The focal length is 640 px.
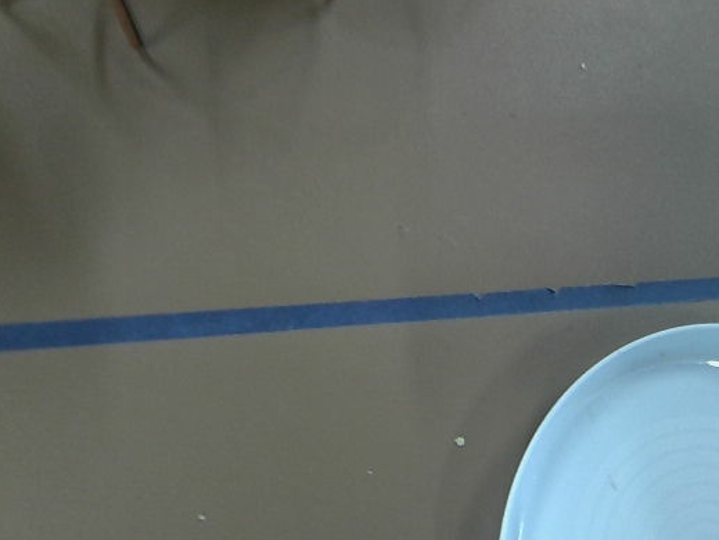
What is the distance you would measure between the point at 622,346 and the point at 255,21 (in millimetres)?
201

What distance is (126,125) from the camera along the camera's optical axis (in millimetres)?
252

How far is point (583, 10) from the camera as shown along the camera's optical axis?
0.289 metres

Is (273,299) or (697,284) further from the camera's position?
(697,284)

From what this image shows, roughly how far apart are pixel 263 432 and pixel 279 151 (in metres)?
0.109

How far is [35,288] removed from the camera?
0.777 ft

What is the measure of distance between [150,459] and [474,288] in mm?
137

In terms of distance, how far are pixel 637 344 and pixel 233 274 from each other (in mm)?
159

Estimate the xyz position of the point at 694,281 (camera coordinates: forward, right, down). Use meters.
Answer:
(0.270, 0.144, 0.005)

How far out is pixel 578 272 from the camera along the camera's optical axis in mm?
264

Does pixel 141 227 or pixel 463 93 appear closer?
pixel 141 227

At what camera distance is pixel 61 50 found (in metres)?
0.254

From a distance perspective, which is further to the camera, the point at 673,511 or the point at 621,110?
the point at 621,110

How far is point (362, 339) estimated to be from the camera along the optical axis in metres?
0.248

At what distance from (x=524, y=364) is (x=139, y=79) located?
7.41 inches

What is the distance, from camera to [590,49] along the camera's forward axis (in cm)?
28.5

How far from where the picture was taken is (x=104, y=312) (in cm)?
23.8

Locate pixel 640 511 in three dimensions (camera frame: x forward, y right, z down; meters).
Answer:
(0.245, 0.110, 0.095)

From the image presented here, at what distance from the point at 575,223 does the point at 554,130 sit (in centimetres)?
4.2

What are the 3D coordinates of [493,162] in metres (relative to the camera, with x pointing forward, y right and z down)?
(0.269, 0.056, -0.045)

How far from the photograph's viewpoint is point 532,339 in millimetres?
256

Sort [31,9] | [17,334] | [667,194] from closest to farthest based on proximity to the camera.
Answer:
[17,334], [31,9], [667,194]

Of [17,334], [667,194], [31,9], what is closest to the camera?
[17,334]
